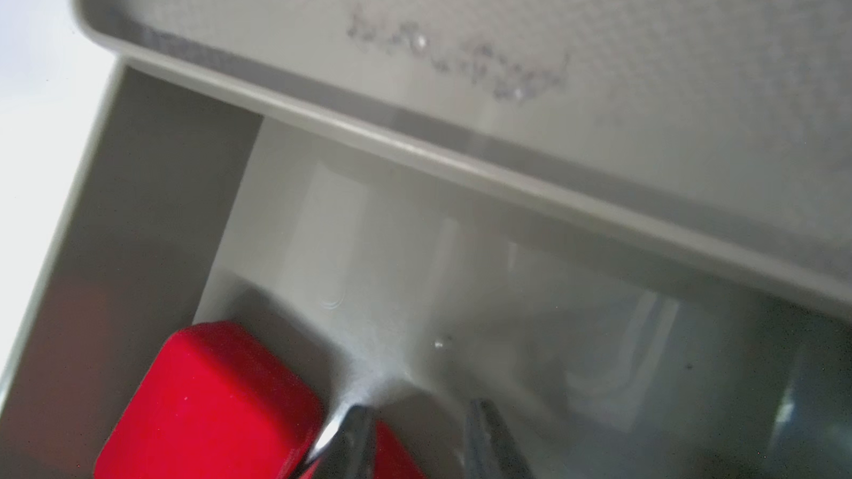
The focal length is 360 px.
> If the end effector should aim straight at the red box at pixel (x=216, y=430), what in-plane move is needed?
5.9 cm left; 1.4 cm down
